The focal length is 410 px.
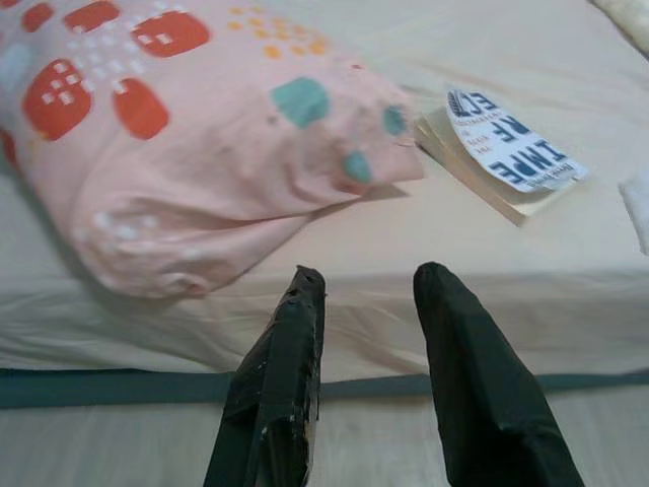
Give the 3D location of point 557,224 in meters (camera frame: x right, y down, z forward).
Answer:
(0.258, -0.023, 0.469)

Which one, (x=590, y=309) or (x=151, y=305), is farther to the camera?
(x=590, y=309)

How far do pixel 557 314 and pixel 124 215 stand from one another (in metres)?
0.43

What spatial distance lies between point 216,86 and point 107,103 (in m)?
0.09

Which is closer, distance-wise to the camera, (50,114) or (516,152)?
(50,114)

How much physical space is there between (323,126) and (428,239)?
0.523ft

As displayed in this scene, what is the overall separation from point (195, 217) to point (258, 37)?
0.21 metres

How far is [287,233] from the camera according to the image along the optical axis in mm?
380

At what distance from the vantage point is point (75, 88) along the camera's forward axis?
368 millimetres

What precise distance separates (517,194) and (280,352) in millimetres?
451

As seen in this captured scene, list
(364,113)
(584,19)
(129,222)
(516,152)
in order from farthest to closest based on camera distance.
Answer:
1. (584,19)
2. (516,152)
3. (364,113)
4. (129,222)

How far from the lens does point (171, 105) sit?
350 millimetres

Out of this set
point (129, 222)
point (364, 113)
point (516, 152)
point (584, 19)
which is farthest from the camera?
point (584, 19)

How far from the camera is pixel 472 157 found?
1.568 ft

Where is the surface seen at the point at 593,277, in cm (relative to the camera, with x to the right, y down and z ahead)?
(28.5, 3.5, 44.7)

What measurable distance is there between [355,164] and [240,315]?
18.0cm

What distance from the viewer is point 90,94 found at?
361 millimetres

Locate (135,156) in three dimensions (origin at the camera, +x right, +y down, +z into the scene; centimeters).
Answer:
(-15.7, -7.1, 33.1)

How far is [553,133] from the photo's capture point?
0.57 metres

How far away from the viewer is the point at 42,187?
331 mm

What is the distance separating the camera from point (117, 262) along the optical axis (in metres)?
0.33

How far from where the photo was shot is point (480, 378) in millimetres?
66

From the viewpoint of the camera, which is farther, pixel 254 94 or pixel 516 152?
pixel 516 152
